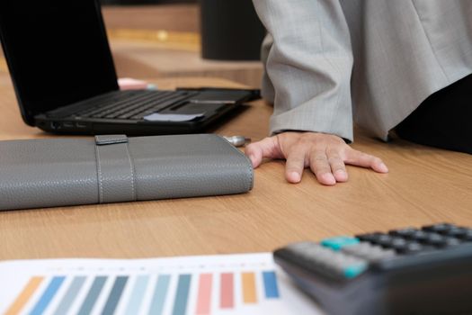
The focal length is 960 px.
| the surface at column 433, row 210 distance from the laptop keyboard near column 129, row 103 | 52.9 centimetres. |
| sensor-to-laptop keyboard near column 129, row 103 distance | 124.3 centimetres. |
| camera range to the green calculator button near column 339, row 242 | 68.1 centimetres. |
